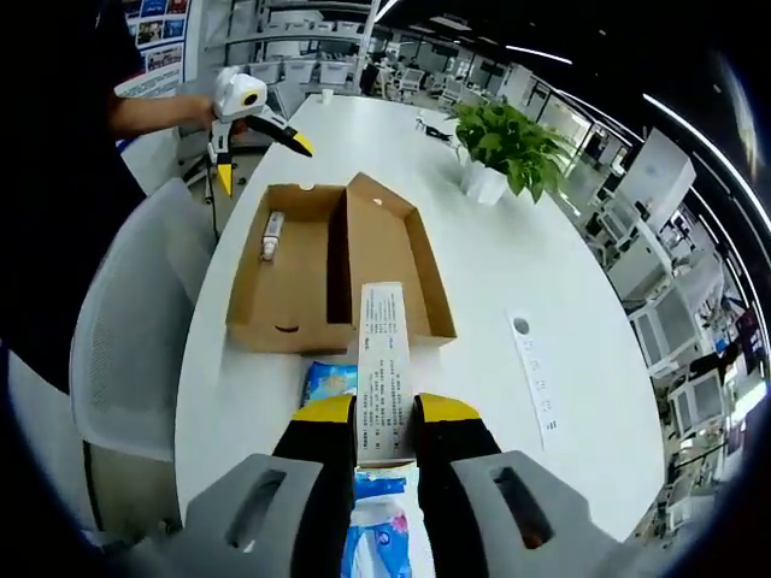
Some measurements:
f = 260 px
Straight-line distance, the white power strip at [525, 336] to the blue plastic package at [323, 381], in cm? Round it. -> about 39 cm
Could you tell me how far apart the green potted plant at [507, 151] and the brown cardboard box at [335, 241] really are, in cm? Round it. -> about 50 cm
